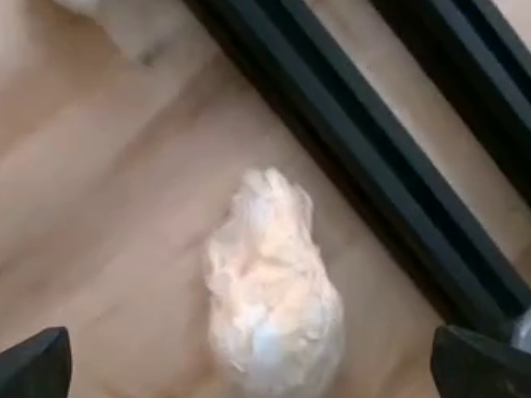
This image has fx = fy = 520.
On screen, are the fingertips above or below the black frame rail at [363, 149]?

below

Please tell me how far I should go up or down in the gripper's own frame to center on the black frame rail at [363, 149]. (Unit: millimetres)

up: 32mm

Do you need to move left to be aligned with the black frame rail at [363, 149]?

no

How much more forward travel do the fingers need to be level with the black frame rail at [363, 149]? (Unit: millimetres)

71mm

